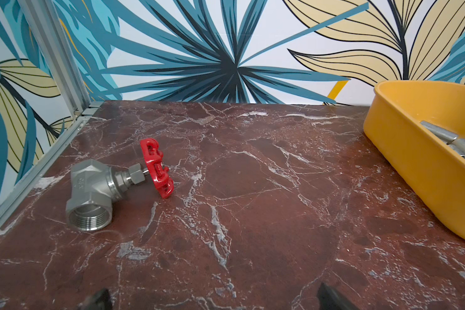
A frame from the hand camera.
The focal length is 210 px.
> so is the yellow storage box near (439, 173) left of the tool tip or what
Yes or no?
No.
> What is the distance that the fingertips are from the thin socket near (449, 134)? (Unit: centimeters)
Around 42.2 cm.
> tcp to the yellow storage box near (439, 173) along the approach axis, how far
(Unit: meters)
Around 0.133 m.
